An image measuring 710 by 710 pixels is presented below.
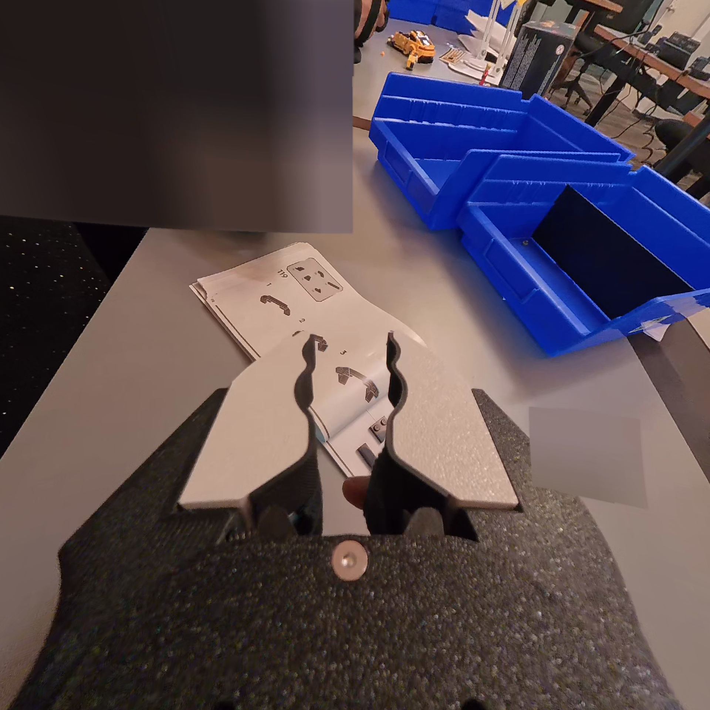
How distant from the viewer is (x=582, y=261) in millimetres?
382

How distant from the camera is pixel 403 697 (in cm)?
3.7

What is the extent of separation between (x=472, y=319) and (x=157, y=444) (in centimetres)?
31.2

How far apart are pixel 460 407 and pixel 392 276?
0.901ft

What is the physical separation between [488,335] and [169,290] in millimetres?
320

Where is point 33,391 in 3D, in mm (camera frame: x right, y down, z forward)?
(-223, 25, 207)

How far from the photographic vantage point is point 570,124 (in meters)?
0.452

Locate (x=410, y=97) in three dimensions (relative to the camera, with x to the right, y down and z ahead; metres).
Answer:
(0.080, -0.373, 0.430)

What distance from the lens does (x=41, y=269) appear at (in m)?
0.239

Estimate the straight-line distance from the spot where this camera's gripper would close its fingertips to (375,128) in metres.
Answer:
0.429

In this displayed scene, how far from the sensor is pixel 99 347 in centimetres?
22.9

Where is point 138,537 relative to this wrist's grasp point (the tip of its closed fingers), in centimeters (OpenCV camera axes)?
(-3.9, 4.3, -8.8)

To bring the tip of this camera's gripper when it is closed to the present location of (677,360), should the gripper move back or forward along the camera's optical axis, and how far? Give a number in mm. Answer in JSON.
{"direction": "forward", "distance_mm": 223}

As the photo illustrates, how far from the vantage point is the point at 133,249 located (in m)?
0.304

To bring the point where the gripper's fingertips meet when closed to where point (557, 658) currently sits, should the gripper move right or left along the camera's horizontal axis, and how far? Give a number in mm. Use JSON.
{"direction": "right", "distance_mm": 29}

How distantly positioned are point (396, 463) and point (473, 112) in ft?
1.978

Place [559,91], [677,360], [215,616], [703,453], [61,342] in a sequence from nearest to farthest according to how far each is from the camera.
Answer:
[215,616] → [61,342] → [703,453] → [677,360] → [559,91]

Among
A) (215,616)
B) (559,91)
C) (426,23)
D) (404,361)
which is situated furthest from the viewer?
(559,91)

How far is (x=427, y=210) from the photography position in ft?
1.184

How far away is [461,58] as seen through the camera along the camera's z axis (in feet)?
2.794

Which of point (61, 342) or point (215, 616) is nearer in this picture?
point (215, 616)

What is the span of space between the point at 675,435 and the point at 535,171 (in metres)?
0.321

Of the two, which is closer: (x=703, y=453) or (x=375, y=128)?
(x=703, y=453)

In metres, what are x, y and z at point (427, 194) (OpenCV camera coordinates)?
(0.087, -0.191, 0.355)

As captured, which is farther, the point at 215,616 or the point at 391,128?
the point at 391,128

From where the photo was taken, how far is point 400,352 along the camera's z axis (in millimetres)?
111

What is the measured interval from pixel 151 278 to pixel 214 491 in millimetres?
278
